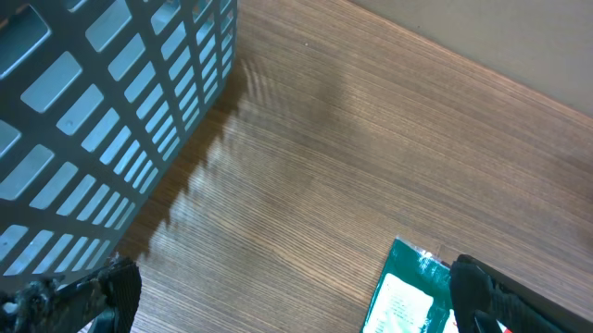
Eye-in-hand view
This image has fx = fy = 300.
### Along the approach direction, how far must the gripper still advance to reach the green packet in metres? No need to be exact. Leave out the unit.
0.14

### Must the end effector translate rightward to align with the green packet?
Yes.

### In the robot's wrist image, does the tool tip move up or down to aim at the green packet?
down

